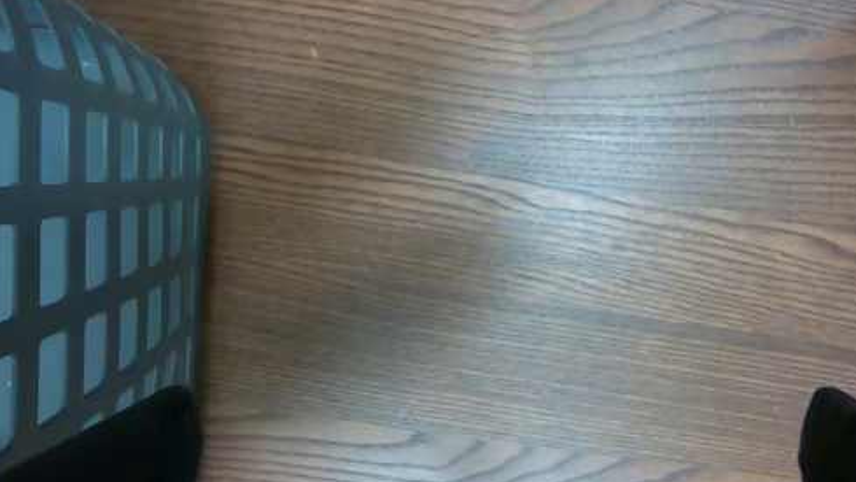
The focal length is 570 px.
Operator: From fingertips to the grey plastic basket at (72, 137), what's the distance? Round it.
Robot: Around 17cm.
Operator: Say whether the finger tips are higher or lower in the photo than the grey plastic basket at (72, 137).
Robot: Lower.
